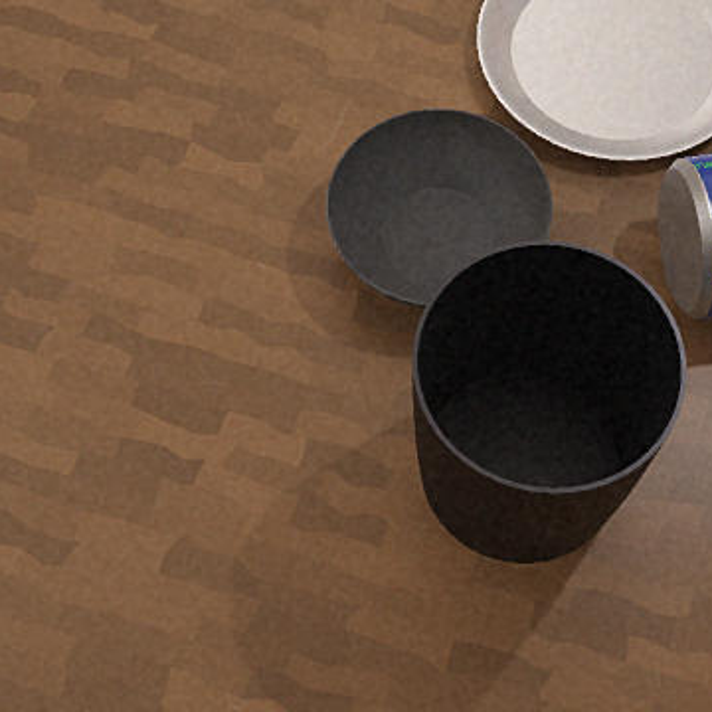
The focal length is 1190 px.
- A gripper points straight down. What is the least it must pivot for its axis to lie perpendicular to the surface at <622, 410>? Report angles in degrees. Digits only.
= 87
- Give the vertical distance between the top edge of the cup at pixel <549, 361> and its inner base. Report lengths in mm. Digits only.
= 118
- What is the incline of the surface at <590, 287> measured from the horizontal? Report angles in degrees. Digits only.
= 89
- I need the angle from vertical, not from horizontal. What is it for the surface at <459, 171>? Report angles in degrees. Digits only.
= 51
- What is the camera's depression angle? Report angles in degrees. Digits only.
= 67
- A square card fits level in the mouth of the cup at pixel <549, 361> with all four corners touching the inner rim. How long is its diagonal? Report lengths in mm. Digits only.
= 96
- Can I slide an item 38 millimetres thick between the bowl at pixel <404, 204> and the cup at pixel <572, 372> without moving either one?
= no
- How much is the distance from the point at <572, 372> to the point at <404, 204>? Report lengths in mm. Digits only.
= 124
